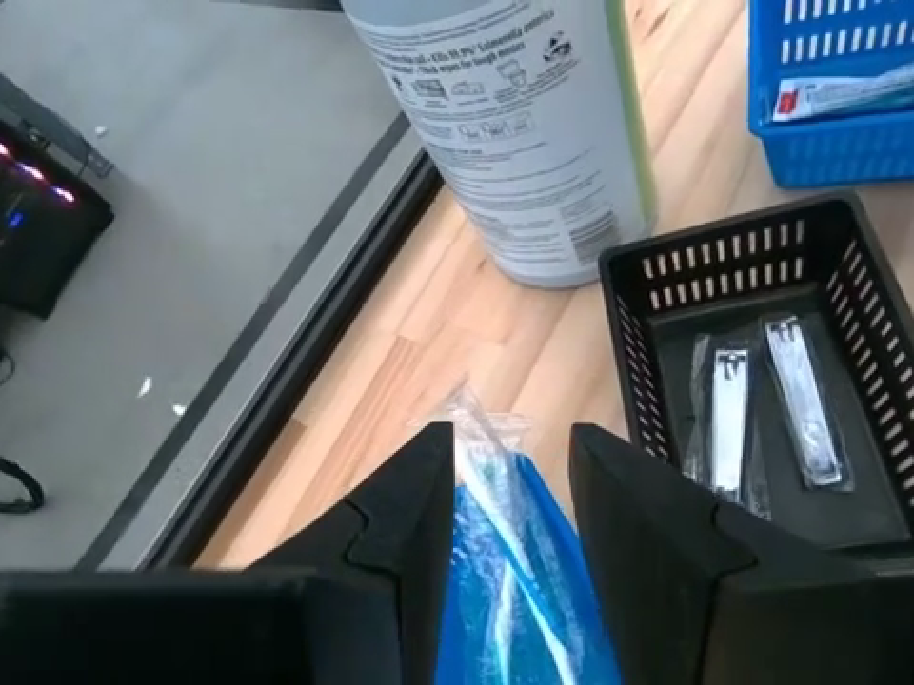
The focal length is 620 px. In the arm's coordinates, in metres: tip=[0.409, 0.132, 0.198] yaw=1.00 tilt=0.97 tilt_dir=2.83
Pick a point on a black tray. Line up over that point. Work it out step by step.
Black tray: pixel (874, 248)
Spot straight below the gripper: (646, 626)
Offset right in the picture ≈ 0.120 m
Offset up in the picture ≈ 0.127 m
Picture right, in the arm's axes = (cos(yaw), sin(yaw)) = (cos(1.00), sin(1.00)) = (0.540, 0.841)
Picture up, in the arm's axes = (-sin(yaw), cos(yaw)) = (-0.841, 0.540)
Move = offset right * picture right + offset up * picture up = 0.120 * (0.540, 0.841) + 0.127 * (-0.841, 0.540) = (-0.042, 0.169) m
New position = tip + move = (0.409, 0.132) + (-0.042, 0.169) = (0.367, 0.301) m
Length of the move = sqrt((-0.042)^2 + 0.169^2) = 0.174 m
Lined up before moving (within 0.02 m)? 0.174 >= 0.02, so no
